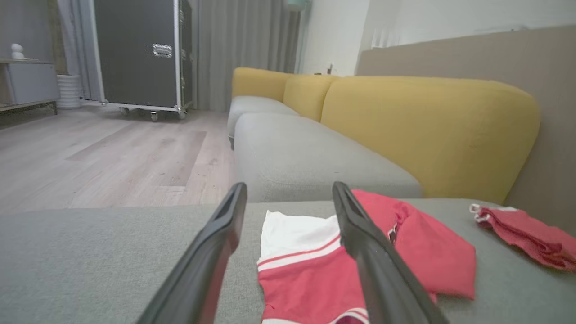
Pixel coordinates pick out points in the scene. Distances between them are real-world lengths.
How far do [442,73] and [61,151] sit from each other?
7.212ft

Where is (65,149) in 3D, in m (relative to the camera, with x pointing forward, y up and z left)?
(1.330, 0.145, 1.408)

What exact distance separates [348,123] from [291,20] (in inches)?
106.82

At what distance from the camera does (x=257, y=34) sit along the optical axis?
122.35 inches

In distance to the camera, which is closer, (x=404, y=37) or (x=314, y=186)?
(x=314, y=186)

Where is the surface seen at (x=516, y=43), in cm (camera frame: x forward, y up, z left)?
(75.1, 47.3, -83.4)

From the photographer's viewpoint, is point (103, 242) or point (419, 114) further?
point (419, 114)

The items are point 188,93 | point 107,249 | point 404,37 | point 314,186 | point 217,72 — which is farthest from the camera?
point 217,72

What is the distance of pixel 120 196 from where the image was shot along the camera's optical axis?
3.165 ft

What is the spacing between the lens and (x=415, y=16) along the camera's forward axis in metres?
1.530

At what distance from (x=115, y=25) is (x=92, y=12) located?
0.617 ft

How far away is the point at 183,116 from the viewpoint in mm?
2464

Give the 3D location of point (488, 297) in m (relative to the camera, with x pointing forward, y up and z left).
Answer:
(0.238, -0.142, -0.226)

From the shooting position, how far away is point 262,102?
2.077 meters

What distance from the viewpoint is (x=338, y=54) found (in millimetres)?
2045

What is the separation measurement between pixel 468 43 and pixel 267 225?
120.7 cm

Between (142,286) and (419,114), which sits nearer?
(142,286)

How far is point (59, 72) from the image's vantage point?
216.3 centimetres

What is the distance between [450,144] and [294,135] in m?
0.543

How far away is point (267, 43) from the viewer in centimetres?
318.1

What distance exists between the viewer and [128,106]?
209.4cm

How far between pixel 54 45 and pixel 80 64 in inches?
26.37

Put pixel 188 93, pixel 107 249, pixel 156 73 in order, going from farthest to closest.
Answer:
pixel 188 93 > pixel 156 73 > pixel 107 249
